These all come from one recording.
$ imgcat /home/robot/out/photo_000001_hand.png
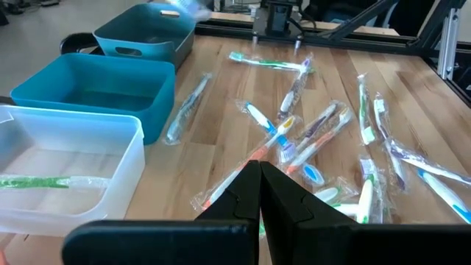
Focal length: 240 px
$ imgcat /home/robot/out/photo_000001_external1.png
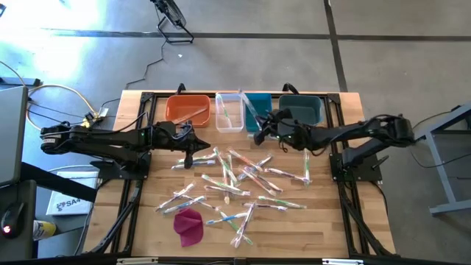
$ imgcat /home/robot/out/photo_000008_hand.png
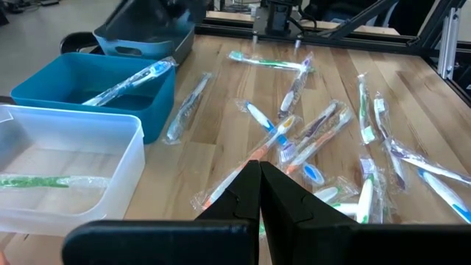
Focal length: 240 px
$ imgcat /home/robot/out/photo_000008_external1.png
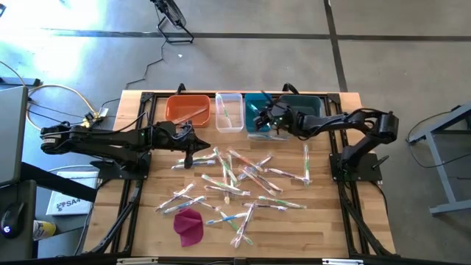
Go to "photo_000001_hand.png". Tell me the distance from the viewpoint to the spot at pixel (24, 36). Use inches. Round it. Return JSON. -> {"answer_in": 98}
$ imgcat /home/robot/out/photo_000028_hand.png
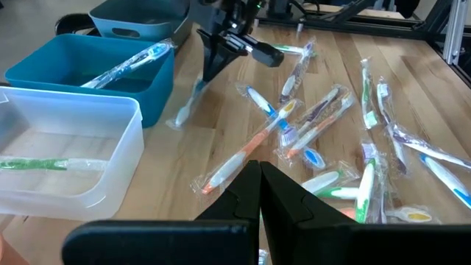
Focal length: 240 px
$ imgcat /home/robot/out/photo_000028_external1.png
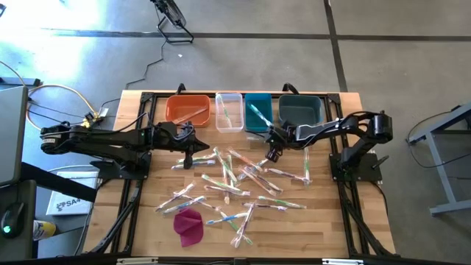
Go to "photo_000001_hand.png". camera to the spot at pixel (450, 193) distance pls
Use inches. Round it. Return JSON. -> {"answer_in": 12}
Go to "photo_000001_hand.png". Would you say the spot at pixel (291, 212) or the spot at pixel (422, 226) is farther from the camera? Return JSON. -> {"answer": "spot at pixel (291, 212)"}
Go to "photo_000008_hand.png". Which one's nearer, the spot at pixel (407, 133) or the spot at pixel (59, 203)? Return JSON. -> {"answer": "spot at pixel (59, 203)"}
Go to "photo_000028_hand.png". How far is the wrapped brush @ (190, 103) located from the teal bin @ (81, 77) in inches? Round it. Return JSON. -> {"answer_in": 8}
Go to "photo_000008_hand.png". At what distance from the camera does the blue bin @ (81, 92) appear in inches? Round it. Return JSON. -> {"answer_in": 16}
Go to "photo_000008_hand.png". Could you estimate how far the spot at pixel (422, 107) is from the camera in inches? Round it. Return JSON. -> {"answer_in": 17}
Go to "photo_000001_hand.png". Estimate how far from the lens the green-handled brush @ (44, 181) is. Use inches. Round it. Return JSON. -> {"answer_in": 10}
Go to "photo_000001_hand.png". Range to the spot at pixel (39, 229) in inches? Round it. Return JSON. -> {"answer_in": 9}
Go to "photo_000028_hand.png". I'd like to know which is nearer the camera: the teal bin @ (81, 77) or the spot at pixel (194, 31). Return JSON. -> {"answer": "teal bin @ (81, 77)"}
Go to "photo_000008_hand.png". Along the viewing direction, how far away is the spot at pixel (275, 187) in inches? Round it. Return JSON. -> {"answer_in": 3}
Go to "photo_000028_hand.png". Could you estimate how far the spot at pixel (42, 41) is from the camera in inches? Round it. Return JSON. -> {"answer_in": 87}
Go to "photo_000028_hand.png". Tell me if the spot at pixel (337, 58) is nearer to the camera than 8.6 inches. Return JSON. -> {"answer": false}
